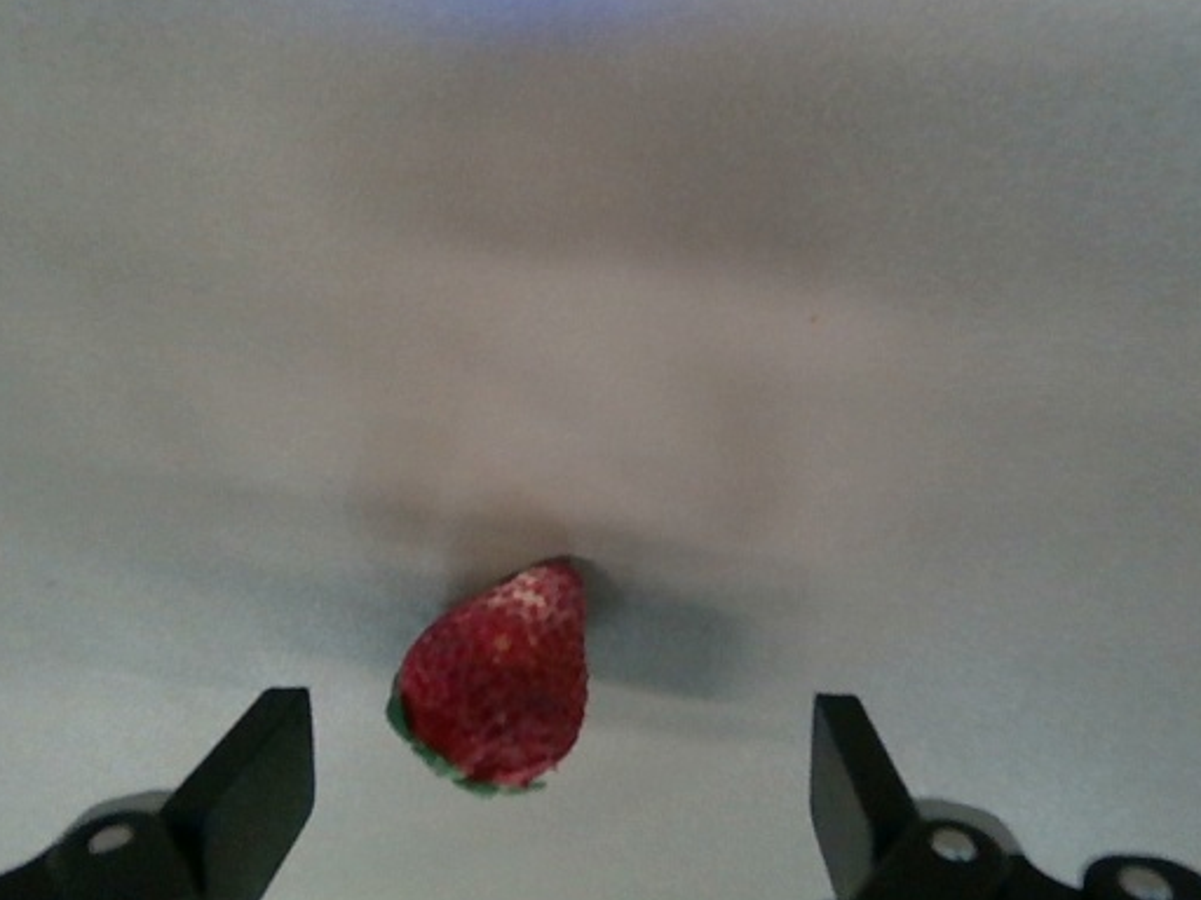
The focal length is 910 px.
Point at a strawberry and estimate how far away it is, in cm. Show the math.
Position in the image: (491, 685)
Opposite edges: (486, 591), (486, 793)
Span in the image = 793 - 591 = 202 px
Actual span: about 3.1 cm
Depth = focal length * actual span / span in the image = 910 * 3.1 / 202 = 14.0 cm
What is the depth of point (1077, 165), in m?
0.121
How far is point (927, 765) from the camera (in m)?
0.180
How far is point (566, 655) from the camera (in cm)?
14.8
